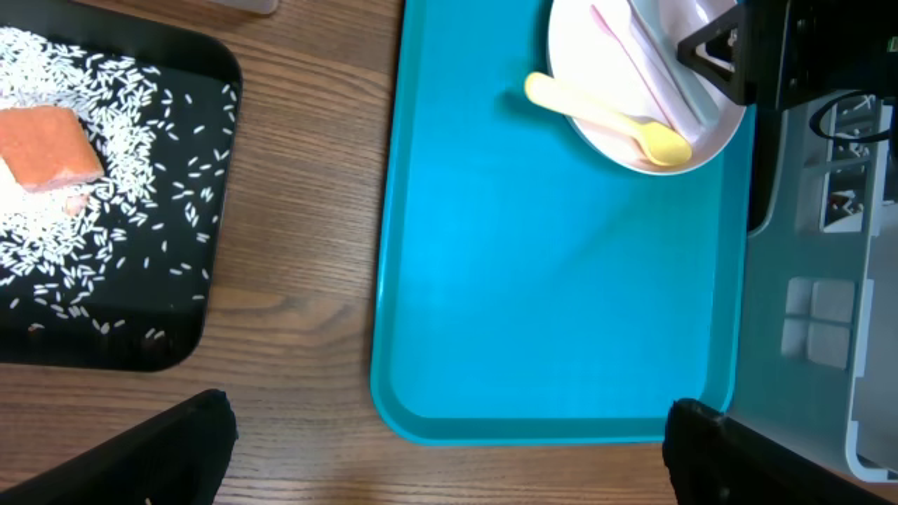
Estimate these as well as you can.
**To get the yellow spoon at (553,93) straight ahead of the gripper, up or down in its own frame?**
Up

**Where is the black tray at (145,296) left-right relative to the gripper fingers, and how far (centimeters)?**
Left by 18.4cm

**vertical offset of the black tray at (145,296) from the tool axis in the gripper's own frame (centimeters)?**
Down by 7.1cm

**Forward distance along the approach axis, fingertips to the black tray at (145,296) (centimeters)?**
16.3cm

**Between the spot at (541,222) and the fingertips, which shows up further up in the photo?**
The spot at (541,222)

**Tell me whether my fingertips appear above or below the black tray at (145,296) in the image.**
Below

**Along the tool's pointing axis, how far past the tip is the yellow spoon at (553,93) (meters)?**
0.252m

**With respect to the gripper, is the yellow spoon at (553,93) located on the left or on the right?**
Right

